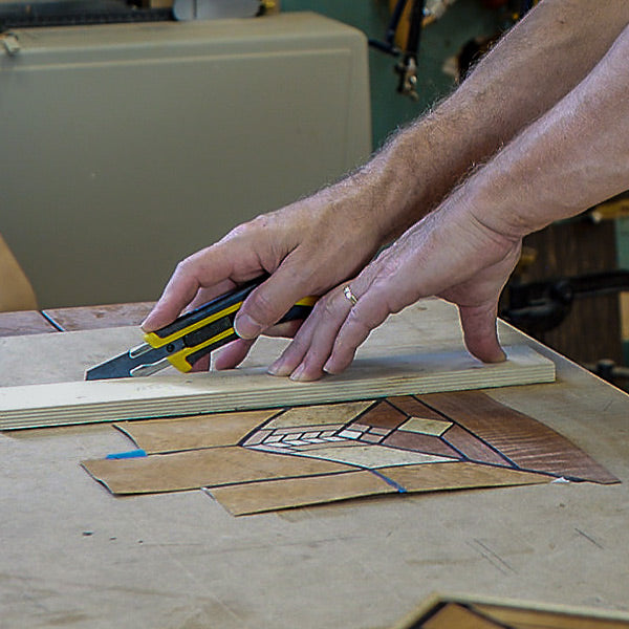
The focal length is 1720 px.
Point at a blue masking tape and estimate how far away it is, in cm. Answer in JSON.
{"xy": [127, 454], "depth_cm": 116.3}
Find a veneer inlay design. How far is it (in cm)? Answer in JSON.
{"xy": [347, 454], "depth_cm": 114.7}
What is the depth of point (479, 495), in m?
1.087
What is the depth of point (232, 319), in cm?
129.3
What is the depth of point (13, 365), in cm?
135.8
